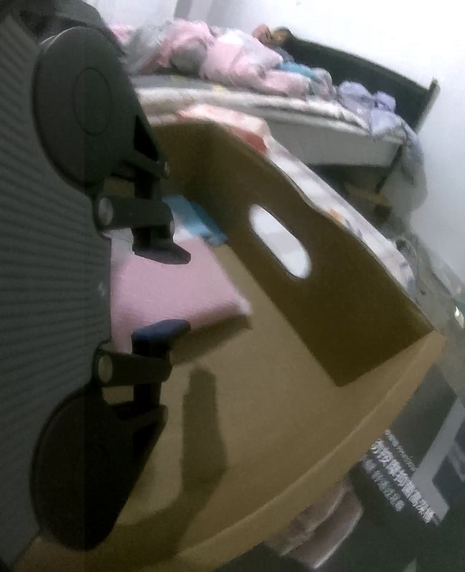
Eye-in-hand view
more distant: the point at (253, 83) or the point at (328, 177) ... the point at (328, 177)
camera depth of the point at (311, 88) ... 940 mm
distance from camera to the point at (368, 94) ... 1097 mm
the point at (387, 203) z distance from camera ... 1218 mm
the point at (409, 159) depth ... 1174 mm
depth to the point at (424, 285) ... 1120 mm
